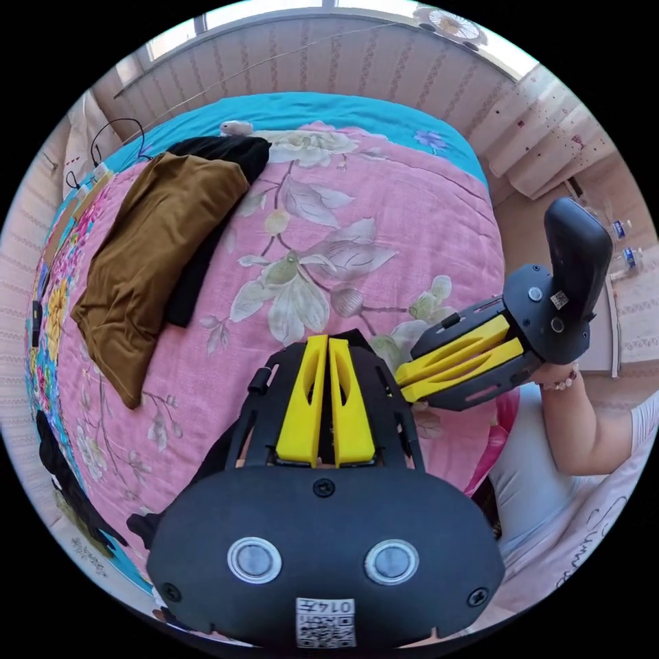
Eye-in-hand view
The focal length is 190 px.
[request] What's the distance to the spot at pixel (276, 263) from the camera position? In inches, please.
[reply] Approx. 7 inches.
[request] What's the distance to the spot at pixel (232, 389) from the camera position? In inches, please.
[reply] Approx. 7 inches.
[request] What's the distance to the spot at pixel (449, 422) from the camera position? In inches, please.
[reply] Approx. 7 inches.
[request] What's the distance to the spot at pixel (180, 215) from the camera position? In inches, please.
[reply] Approx. 6 inches.
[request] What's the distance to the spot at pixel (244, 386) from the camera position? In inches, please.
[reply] Approx. 7 inches.
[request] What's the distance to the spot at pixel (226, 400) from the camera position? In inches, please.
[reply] Approx. 7 inches.
